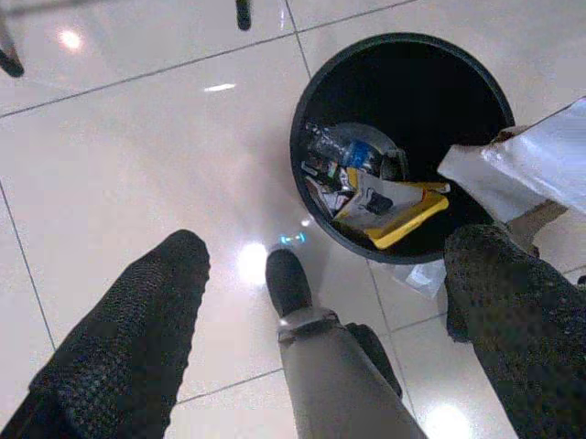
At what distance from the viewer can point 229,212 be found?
2.042 ft

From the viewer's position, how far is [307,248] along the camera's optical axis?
630 mm

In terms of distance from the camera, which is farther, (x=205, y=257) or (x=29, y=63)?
(x=29, y=63)

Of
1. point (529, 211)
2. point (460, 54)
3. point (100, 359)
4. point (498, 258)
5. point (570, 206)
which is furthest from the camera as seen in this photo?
point (460, 54)

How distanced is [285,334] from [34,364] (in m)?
0.516

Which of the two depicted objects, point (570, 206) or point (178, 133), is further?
point (178, 133)

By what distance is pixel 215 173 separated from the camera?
0.621 m

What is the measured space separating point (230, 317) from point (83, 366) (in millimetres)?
587

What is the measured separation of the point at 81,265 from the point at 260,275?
0.292 metres

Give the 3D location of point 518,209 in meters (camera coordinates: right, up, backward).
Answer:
(0.140, 0.006, -0.235)

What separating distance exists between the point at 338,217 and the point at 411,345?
10.28 inches

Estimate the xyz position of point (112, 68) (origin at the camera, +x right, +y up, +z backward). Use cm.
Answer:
(-30.0, 24.6, -60.4)

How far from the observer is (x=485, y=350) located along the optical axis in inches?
3.19

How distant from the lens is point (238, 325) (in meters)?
0.622

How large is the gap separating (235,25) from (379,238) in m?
0.433

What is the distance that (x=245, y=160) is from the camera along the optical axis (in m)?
0.623

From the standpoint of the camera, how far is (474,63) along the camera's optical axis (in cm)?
39.6

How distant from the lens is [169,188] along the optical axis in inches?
24.24

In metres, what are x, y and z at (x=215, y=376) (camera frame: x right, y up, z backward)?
(-0.134, -0.260, -0.617)

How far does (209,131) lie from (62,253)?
0.312m

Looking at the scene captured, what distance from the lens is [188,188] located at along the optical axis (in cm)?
61.8

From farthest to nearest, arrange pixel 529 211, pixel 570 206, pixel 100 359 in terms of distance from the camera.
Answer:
pixel 529 211 > pixel 570 206 > pixel 100 359
